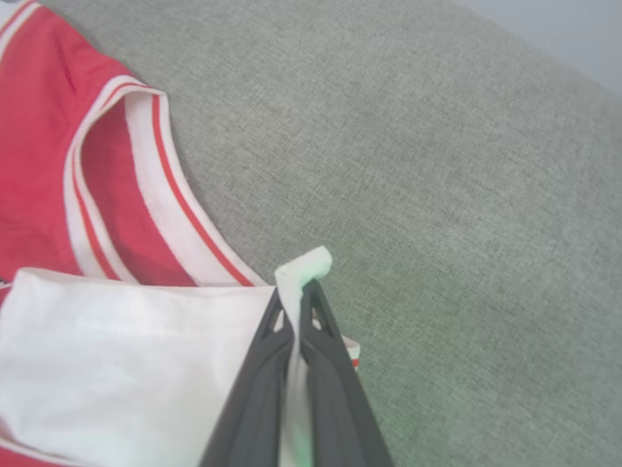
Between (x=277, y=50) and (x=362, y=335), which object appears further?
(x=277, y=50)

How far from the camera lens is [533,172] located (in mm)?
171

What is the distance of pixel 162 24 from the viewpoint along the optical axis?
174 millimetres

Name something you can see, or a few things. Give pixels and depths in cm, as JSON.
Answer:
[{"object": "striped V-neck", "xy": [148, 195], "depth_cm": 14.5}]

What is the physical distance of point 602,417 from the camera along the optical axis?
144 mm

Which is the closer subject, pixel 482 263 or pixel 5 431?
pixel 5 431

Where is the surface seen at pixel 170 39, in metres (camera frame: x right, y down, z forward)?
(-0.079, -0.109, 0.171)

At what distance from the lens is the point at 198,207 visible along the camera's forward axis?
5.76 inches

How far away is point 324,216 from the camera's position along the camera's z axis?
0.152 metres

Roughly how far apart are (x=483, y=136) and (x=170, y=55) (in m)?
0.174

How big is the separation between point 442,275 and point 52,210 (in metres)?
0.181

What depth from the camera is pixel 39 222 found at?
0.445 feet

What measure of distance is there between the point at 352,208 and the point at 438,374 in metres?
0.082

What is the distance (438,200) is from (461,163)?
25mm

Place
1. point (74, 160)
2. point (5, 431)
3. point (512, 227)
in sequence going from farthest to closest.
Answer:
1. point (512, 227)
2. point (74, 160)
3. point (5, 431)

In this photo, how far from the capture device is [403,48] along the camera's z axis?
18.4 cm

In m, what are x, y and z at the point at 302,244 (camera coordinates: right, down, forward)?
(-0.004, 0.005, 0.148)

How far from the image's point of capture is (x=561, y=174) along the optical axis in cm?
17.3
